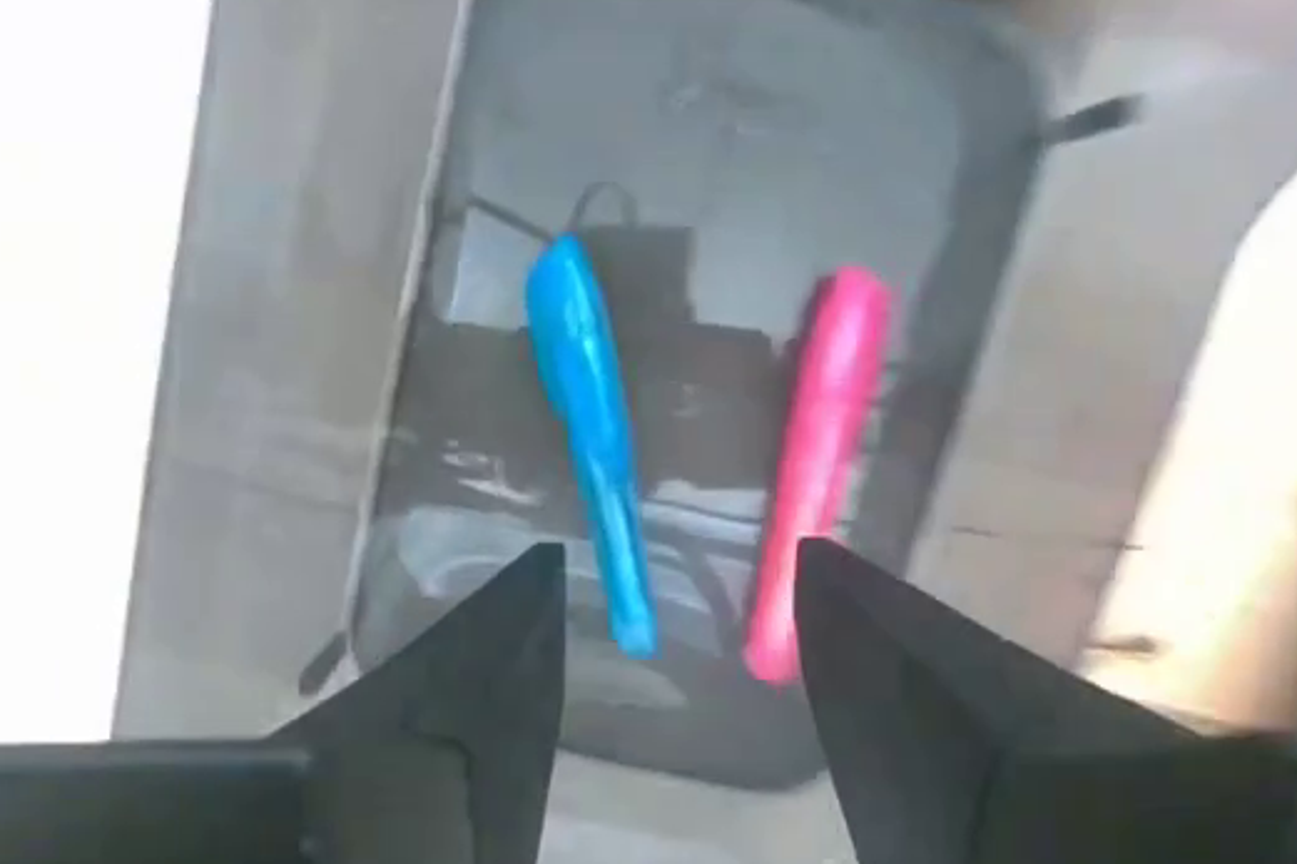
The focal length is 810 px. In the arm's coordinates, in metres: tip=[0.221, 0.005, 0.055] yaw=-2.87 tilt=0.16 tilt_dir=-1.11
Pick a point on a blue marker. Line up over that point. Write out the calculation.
Blue marker: pixel (588, 436)
Where the gripper would land: (668, 455)
Error right in the picture ≈ -0.017 m
Error up in the picture ≈ 0.007 m
Picture right, in the arm's axes = (cos(yaw), sin(yaw)) = (cos(-2.87), sin(-2.87)) = (-0.963, -0.268)
Picture up, in the arm's axes = (-sin(yaw), cos(yaw)) = (0.268, -0.963)
Move = error right × picture right + error up × picture up = -0.017 × (-0.963, -0.268) + 0.007 × (0.268, -0.963) = (0.018, -0.002) m
Target = tip + move = (0.221, 0.005) + (0.018, -0.002) = (0.239, 0.003) m
Distance to move = √(0.018² + (-0.002)²) = 0.018 m
Lined up to begin with (within 0.02 m)? 0.018 < 0.02, so yes
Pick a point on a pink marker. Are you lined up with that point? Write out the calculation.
Pink marker: pixel (815, 456)
Where the gripper would land: (668, 455)
Error right in the picture ≈ 0.031 m
Error up in the picture ≈ 0.002 m
Picture right, in the arm's axes = (cos(yaw), sin(yaw)) = (cos(-2.87), sin(-2.87)) = (-0.963, -0.268)
Picture up, in the arm's axes = (-sin(yaw), cos(yaw)) = (0.268, -0.963)
Move = error right × picture right + error up × picture up = 0.031 × (-0.963, -0.268) + 0.002 × (0.268, -0.963) = (-0.029, -0.010) m
Target = tip + move = (0.221, 0.005) + (-0.029, -0.010) = (0.192, -0.005) m
Distance to move = √((-0.029)² + (-0.010)²) = 0.031 m
Lined up (within 0.02 m)? 0.031 ≥ 0.02, so no
